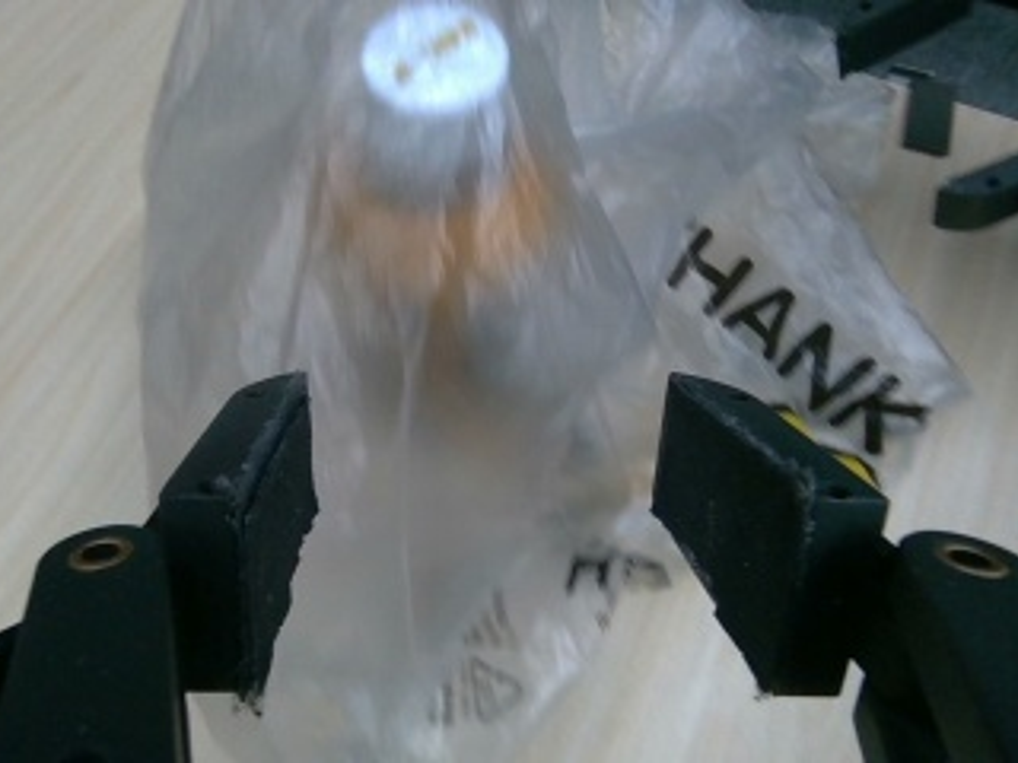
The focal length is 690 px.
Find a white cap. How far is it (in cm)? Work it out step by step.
Pixel: (434, 55)
Endpoints: (364, 60), (507, 60)
Apparent size = 507 - 364 = 143 px
Physical size ~ 2.7 cm
Distance = focal length * physical size / apparent size = 690 * 2.7 / 143 = 13.0 cm
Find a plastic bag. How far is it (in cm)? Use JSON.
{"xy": [418, 220], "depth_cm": 15.1}
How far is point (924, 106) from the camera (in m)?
0.334
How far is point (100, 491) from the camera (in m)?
0.269
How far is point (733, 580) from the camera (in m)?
0.084
